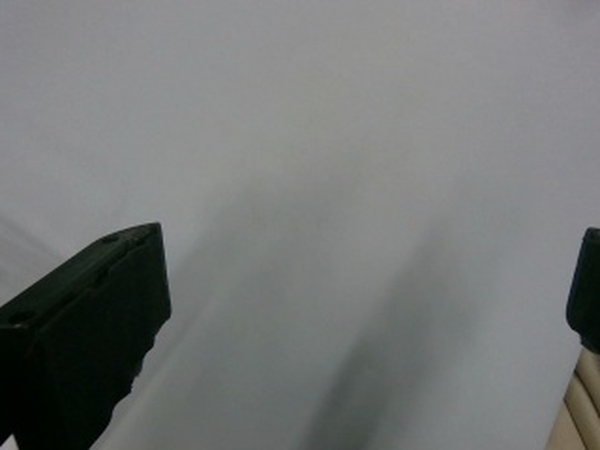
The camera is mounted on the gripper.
| the spot at pixel (372,175) distance from viewpoint | 20.5 centimeters |
| the spot at pixel (21,216) depth (from camera) | 20.7 centimeters |
| true distance the spot at pixel (372,175) to the spot at pixel (349,355) | 8.9 centimeters |
| the spot at pixel (342,317) range from camera | 17.9 centimeters |
| distance from camera to the spot at pixel (349,355) | 17.3 centimeters |
| distance between the spot at pixel (96,186) and the spot at pixel (420,152) | 16.6 centimeters |
